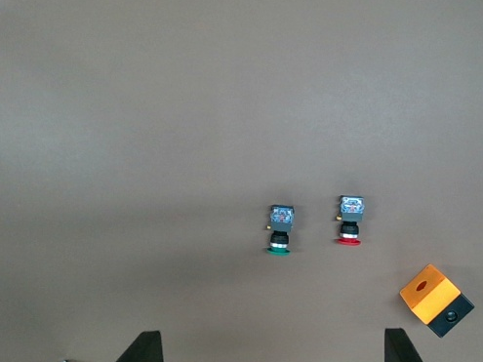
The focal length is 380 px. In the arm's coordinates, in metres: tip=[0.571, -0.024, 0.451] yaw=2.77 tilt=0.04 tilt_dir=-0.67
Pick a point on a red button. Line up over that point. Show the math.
Red button: pixel (350, 218)
Going straight down, the gripper lands at: (299, 205)
Offset right in the image ~ 0.082 m
Offset up in the image ~ -0.017 m
Image right, in the arm's axes = (cos(yaw), sin(yaw)) = (cos(2.77), sin(2.77)) = (-0.932, 0.363)
Image up, in the arm's axes = (-sin(yaw), cos(yaw)) = (-0.363, -0.932)
Move = offset right * image right + offset up * image up = 0.082 * (-0.932, 0.363) + (-0.017) * (-0.363, -0.932) = (-0.070, 0.046) m
Goal = tip + move = (0.571, -0.024) + (-0.070, 0.046) = (0.501, 0.022) m
Length of the move = sqrt((-0.070)**2 + 0.046**2) = 0.084 m
Lined up already (within 0.02 m)? 0.084 >= 0.02, so no
